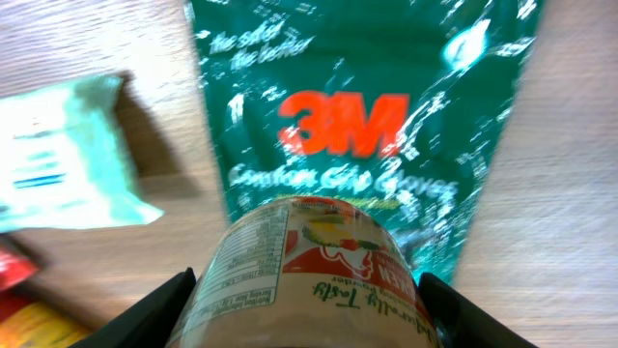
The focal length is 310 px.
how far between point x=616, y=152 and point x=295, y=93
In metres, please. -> around 0.158 metres
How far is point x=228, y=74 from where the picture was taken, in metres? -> around 0.143 metres
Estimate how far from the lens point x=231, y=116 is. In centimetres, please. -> around 15.1 centimetres
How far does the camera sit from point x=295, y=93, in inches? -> around 5.7 inches
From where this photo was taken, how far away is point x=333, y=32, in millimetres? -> around 131 millimetres
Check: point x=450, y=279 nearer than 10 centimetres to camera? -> no
